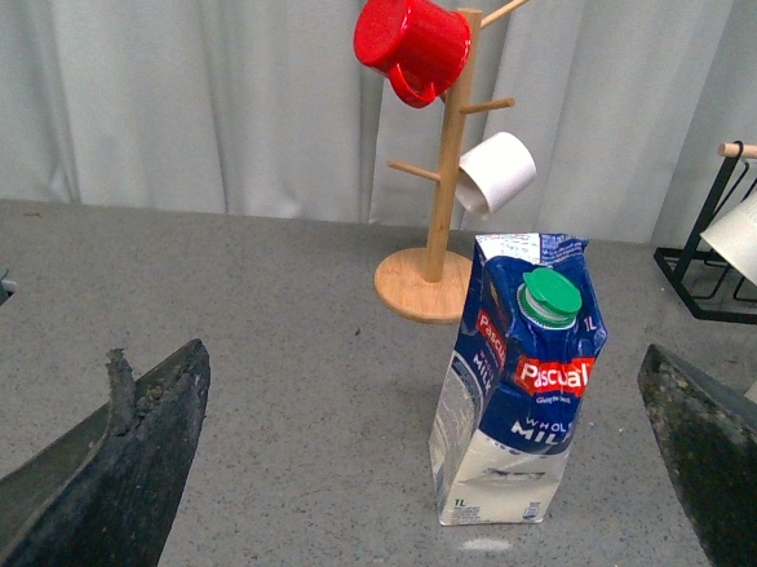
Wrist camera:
The cup located at (495, 169) is at a depth of 50.6 cm.
The forward distance from the fingertips along the gripper's axis to the red mug located at (412, 40) is 34.1 cm.
For pointing at the red mug located at (412, 40), the required shift in the wrist image is up.
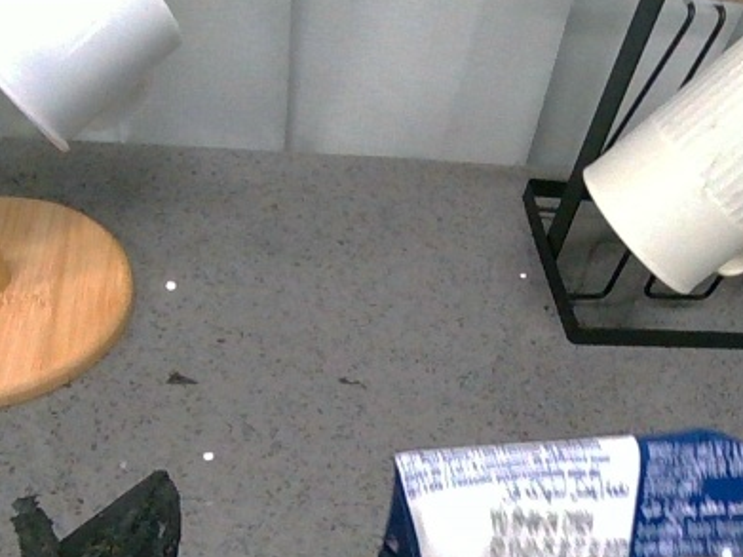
The cup located at (740, 162) is at a depth of 32.5 cm.
